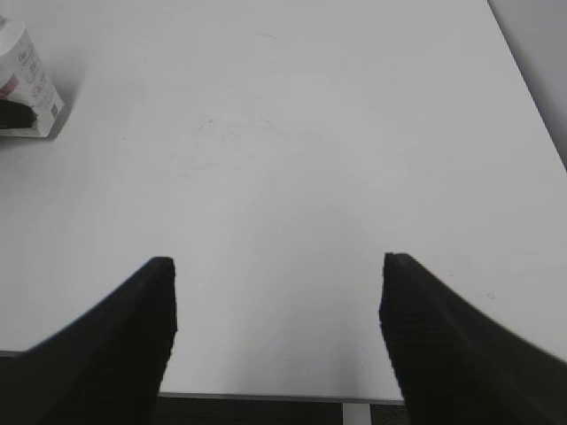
remaining gripper advance to the bottle ... 12.2 inches
pre-approach TCP alignment for the bottle ... Left by 8.8 inches; up by 0.0 inches
